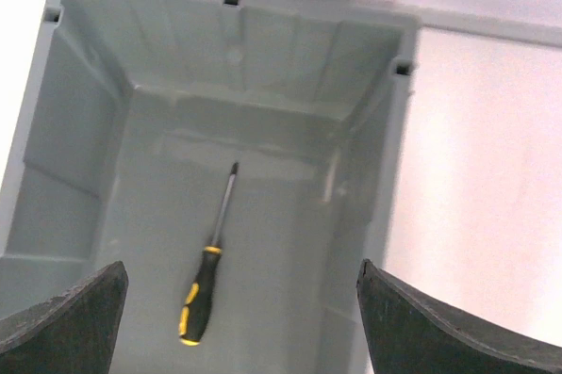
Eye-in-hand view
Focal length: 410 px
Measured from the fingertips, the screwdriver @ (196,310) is 286 millimeters away.
